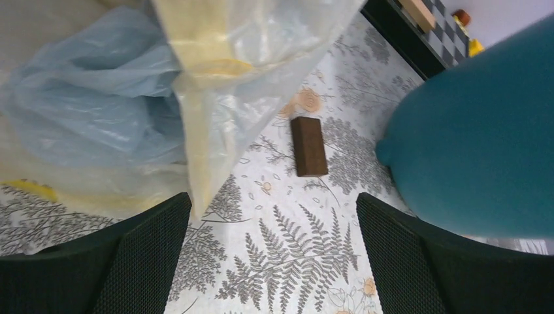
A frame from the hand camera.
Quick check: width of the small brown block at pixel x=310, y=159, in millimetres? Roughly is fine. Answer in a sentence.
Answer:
It's about 31 millimetres across.
